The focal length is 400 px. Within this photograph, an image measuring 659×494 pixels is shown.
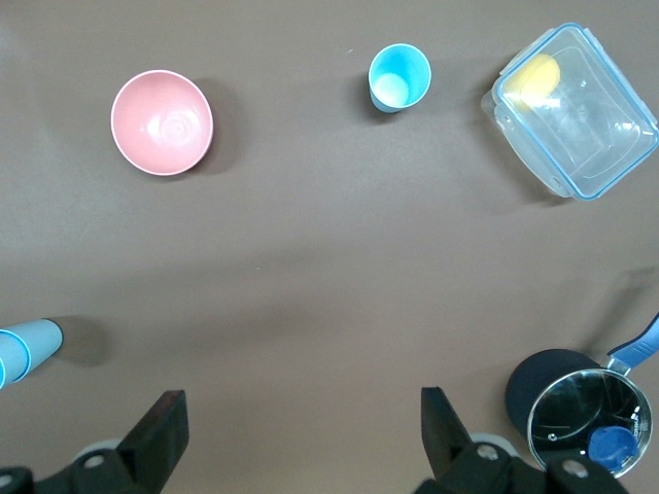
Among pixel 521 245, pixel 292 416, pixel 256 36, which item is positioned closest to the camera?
pixel 256 36

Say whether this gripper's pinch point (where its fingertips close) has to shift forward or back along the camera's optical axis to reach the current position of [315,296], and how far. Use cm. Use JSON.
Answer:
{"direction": "forward", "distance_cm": 44.3}

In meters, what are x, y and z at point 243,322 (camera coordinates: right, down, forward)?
(-0.136, 0.114, 0.613)

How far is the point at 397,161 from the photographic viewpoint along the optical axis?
57.9 centimetres

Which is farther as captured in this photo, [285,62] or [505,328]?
[505,328]

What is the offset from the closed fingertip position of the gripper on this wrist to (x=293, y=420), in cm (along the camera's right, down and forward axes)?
(-5.0, 21.6, 47.3)

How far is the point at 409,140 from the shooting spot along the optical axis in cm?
57.4

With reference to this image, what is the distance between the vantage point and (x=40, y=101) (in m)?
0.57

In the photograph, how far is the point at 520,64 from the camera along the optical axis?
495 millimetres

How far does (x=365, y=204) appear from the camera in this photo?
1.928 ft

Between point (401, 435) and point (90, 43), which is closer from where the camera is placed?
point (90, 43)

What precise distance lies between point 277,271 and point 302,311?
72 millimetres

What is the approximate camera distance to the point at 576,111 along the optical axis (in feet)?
1.70

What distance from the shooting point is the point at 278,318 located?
0.61 m

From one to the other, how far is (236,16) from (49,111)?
0.988 ft

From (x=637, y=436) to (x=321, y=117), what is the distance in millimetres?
630

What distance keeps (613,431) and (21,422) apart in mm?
877

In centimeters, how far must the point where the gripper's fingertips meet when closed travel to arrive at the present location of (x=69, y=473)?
8.5

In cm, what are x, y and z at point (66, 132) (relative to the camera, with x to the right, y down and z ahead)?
(-38.5, -16.9, 57.2)

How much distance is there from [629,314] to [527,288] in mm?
167

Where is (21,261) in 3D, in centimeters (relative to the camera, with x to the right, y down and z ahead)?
(-47.2, 2.0, 59.9)

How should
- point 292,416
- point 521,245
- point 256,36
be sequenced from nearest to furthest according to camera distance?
point 256,36 → point 521,245 → point 292,416

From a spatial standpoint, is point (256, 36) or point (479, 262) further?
point (479, 262)

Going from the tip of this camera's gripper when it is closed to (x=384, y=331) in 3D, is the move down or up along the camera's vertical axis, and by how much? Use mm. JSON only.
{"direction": "down", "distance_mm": 69}

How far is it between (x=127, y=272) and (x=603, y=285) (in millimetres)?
728

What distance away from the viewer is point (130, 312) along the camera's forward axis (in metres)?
0.61

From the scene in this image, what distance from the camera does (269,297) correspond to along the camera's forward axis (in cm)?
60.8
